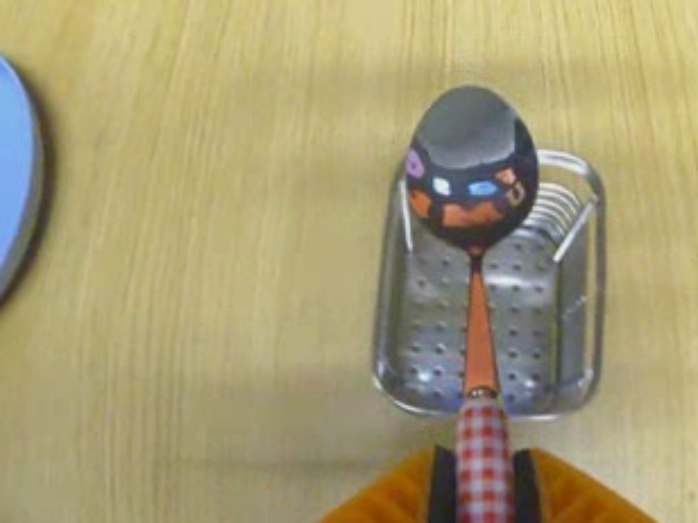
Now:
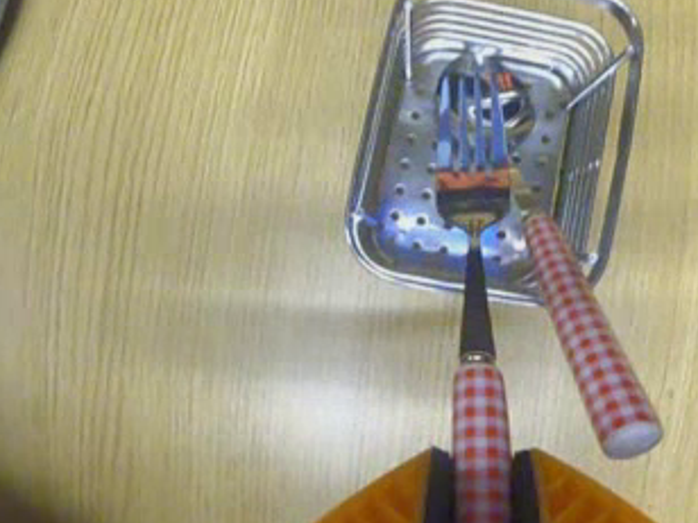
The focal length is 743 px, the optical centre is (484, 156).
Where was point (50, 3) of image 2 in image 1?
[80, 203]
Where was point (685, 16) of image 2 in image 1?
[649, 167]
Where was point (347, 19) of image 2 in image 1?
[351, 202]
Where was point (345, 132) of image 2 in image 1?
[360, 299]
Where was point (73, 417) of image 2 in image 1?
out of view
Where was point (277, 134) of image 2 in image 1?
[301, 307]
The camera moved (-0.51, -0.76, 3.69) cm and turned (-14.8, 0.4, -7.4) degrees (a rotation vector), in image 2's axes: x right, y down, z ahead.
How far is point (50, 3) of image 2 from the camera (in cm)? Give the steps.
Match in image 1: (80, 203)
Lens distortion: too large to triangulate
Depth by eye ≈ 30.2 cm
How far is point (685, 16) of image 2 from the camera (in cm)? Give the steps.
Match in image 1: (649, 167)
Lens distortion: too large to triangulate
Depth by eye ≈ 31.8 cm
